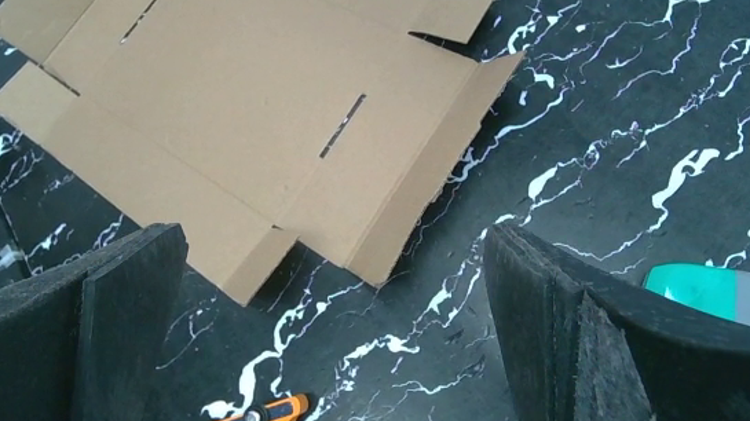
left/right shift for the small cardboard box near (234, 83) - 9.2 centimeters to the left
the small cardboard box near (234, 83) distance from viewpoint - 45.7 centimeters
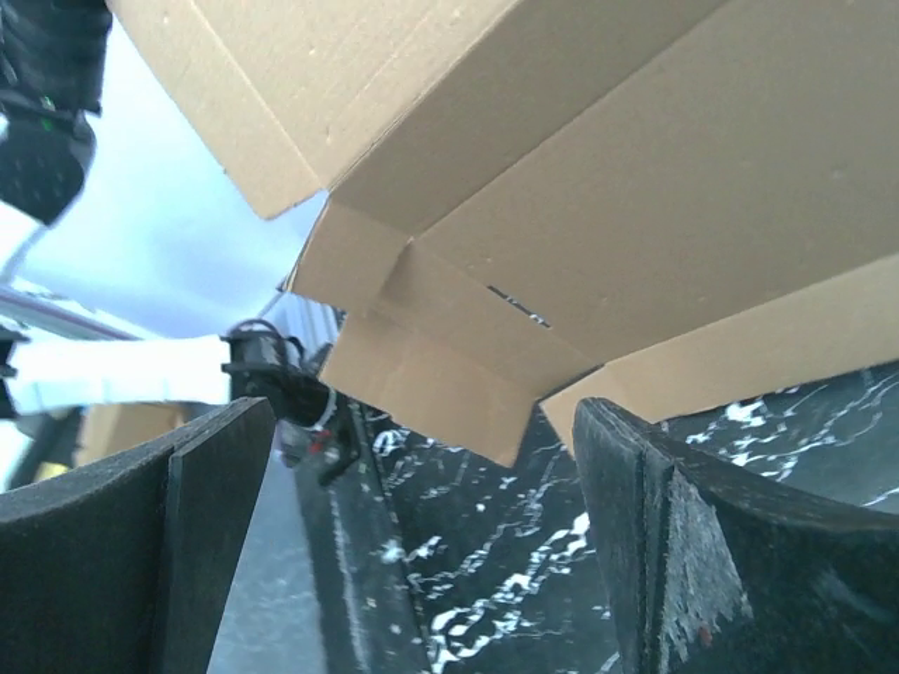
left/right shift for the box near (628, 202) - 10.2 centimeters to the right
the box near (628, 202) distance from viewpoint - 28.4 centimeters
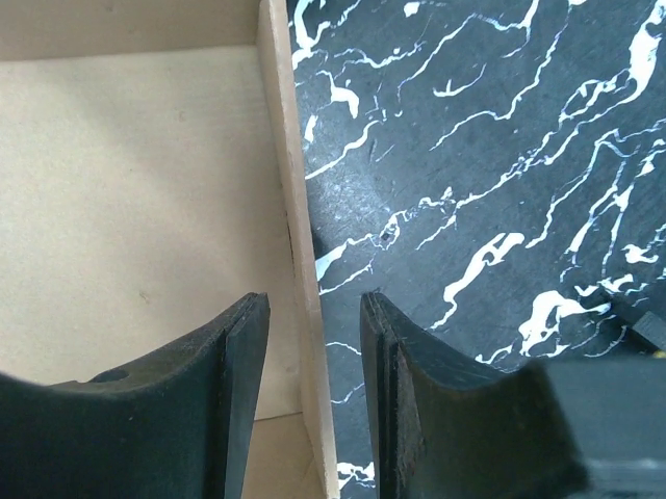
left/right shift for the small cardboard box near (153, 202) - 7.0 centimeters to the left
the small cardboard box near (153, 202) distance from viewpoint - 17.8 centimeters
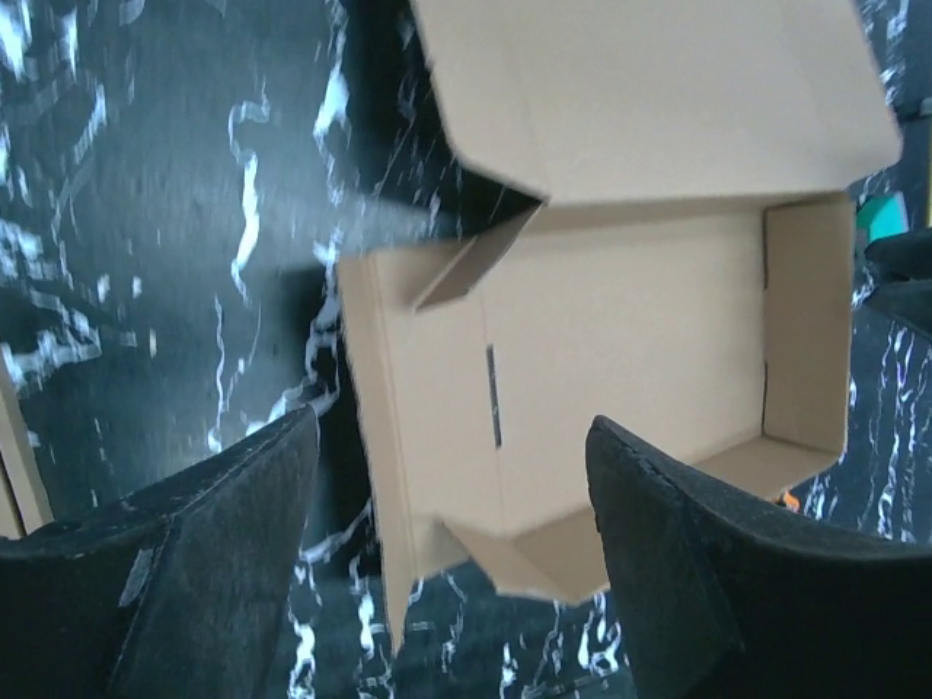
left/right shift for the small cardboard box near (688, 139) - 12.7 centimeters to the right
the small cardboard box near (688, 139) distance from viewpoint - 30.8 centimeters
